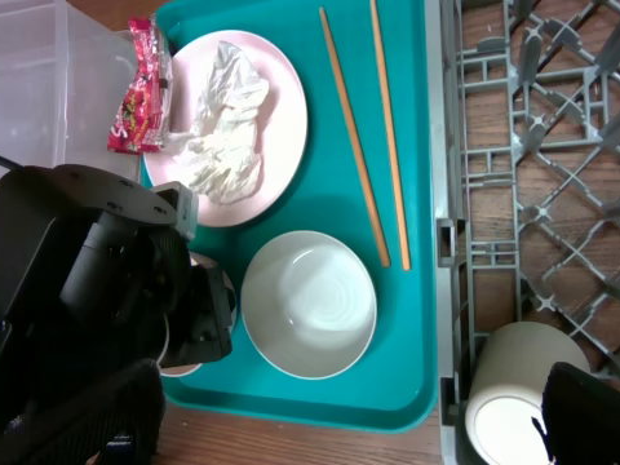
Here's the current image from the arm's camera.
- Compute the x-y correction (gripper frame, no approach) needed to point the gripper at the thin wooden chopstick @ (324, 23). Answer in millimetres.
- 27 millimetres left / 85 millimetres up
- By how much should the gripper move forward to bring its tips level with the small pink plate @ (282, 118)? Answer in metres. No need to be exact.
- 0.32 metres
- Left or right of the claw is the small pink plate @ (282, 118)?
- left
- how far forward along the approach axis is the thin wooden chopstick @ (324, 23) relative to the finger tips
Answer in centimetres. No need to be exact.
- 35 centimetres
